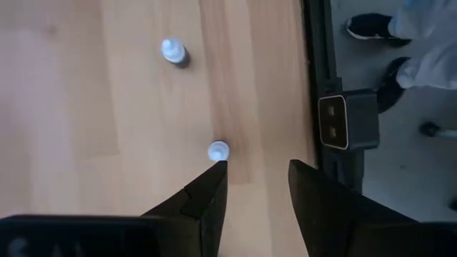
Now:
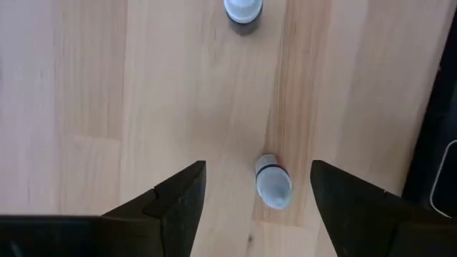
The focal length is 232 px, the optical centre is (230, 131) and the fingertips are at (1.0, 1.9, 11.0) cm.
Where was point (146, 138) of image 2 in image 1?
[135, 147]
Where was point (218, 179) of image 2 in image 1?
[189, 163]
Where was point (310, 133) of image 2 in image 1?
[240, 121]
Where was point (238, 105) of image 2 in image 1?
[190, 113]
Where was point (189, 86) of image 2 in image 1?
[157, 107]
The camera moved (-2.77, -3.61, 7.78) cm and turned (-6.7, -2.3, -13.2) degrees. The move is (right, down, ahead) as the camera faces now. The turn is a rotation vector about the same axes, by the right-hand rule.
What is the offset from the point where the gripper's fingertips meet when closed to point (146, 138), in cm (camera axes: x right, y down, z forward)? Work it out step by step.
In image 1: (135, 147)
Lens distortion: small
Corrected for the turn = (135, 147) rotated by (6.7, 2.3, 13.2) degrees = (147, 99)
Shift in y = 99 - 138 = -39 px
Pixels from centre = 99 - 131 = -32 px
Depth = (focal length · move down - pixels from centre · move ahead) / shift = (232 · (-3.61) - (-32) · 7.78) / (-39) = (-837.52 - (-248.96)) / (-39) = -588.56 / (-39) = 15.1 cm
Right of the camera = (x - centre x) · depth / focal length = (146 - 230) · 15.1 / 232 = -5.5 cm
Down from the camera = (y - centre y) · depth / focal length = (138 - 131) · 15.1 / 232 = 0.5 cm
Offset = (right, down, depth) - fingertips = (-5.5, 0.5, 15.1) - (1.0, 1.9, 11.0) = (-6.5, -1.4, 4.1) cm
Between the fingers? no
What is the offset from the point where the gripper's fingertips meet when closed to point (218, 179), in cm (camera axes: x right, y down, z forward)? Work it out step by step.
In image 1: (189, 163)
Lens distortion: small
Corrected for the turn = (189, 163) rotated by (6.7, 2.3, 13.2) degrees = (196, 127)
Shift in y = 127 - 179 = -52 px
Pixels from centre = 127 - 131 = -4 px
Depth = (focal length · move down - pixels from centre · move ahead) / shift = (232 · (-3.61) - (-4) · 7.78) / (-52) = (-837.52 - (-31.12)) / (-52) = -806.4 / (-52) = 15.5 cm
Right of the camera = (x - centre x) · depth / focal length = (218 - 230) · 15.5 / 232 = -0.8 cm
Down from the camera = (y - centre y) · depth / focal length = (179 - 131) · 15.5 / 232 = 3.2 cm
Offset = (right, down, depth) - fingertips = (-0.8, 3.2, 15.5) - (1.0, 1.9, 11.0) = (-1.8, 1.3, 4.5) cm
Between the fingers? no
